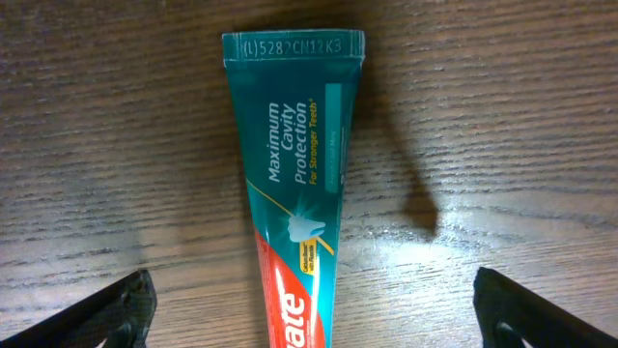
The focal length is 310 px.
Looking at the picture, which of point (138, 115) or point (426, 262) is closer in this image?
point (138, 115)

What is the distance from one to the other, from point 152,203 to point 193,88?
0.039 m

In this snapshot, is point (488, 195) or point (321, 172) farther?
point (488, 195)

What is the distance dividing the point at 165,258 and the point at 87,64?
0.210ft

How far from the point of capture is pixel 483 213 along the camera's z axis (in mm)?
109

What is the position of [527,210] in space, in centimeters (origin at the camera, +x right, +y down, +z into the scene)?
(7.8, 1.3, 10.9)

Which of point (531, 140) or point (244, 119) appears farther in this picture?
point (531, 140)

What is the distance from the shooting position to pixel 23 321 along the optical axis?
0.371ft

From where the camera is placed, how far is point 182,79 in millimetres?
85

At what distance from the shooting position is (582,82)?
0.093 meters

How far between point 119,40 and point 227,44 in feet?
0.101

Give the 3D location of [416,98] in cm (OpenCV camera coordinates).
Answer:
(3.2, -2.2, 9.2)

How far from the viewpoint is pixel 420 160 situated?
0.099 m

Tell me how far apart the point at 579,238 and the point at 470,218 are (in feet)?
0.149

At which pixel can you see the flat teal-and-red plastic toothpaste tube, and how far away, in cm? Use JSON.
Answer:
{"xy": [294, 193], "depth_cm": 8.3}

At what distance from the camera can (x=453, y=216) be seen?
0.108 m

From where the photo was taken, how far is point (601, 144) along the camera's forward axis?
10.1 centimetres

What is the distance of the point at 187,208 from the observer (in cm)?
10.0
